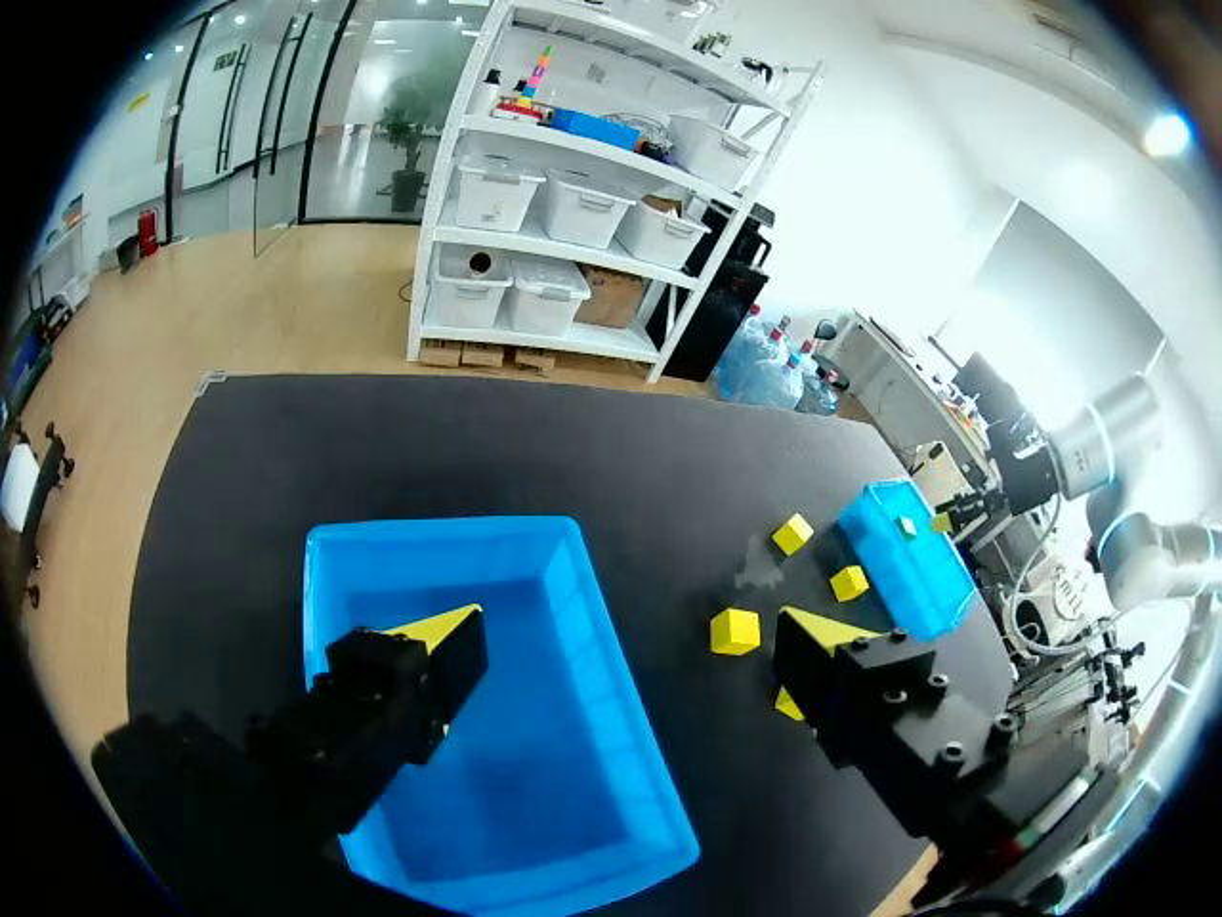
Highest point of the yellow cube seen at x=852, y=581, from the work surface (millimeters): 30
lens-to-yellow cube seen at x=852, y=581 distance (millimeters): 386
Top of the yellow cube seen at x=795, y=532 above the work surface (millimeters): 30
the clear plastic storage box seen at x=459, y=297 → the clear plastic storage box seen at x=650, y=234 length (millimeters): 750
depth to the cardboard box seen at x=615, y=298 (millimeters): 1659
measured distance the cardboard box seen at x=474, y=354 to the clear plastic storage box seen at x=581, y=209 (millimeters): 699
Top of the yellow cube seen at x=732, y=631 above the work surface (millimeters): 29
